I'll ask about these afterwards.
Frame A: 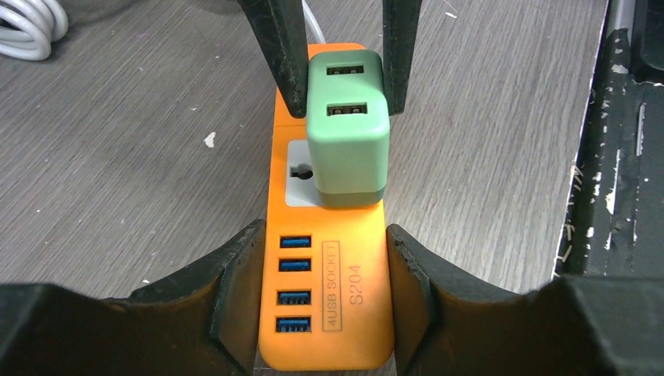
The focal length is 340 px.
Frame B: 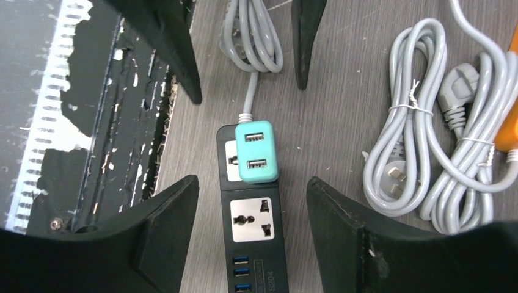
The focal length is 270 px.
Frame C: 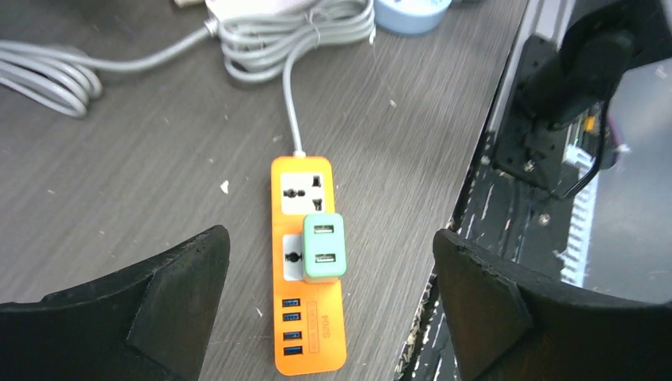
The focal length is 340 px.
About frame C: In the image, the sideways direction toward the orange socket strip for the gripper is left.
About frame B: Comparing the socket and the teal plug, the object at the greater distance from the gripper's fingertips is the socket.
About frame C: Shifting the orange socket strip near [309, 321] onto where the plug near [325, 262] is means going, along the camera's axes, 0 in right, 2 in up and 1 in back.
